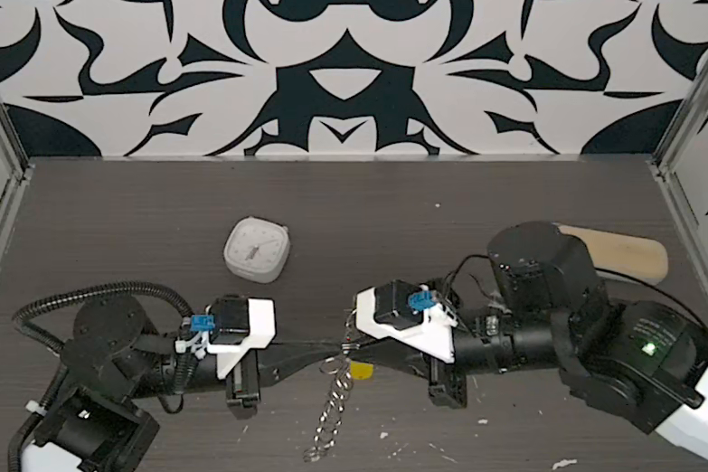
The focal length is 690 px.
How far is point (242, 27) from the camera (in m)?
1.073
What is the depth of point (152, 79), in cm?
113.9
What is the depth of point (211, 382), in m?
0.581
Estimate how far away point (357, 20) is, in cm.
106.1
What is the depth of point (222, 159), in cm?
126.5
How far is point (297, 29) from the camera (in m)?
1.070
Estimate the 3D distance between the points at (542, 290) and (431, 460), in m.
0.463
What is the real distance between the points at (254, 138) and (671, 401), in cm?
90.9
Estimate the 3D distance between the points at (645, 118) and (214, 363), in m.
0.959
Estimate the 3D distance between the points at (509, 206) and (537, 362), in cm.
69.0
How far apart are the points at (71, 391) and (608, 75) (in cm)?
98.5
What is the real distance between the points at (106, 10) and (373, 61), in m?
0.426
